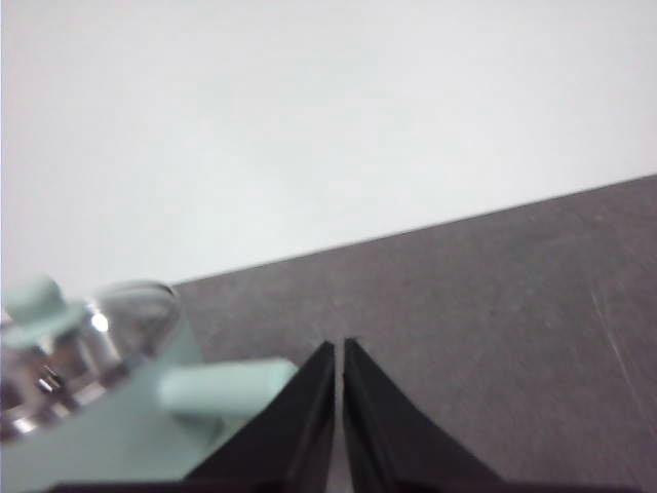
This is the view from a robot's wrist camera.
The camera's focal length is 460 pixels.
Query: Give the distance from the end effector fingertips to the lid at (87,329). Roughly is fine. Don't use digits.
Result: Twenty-five centimetres
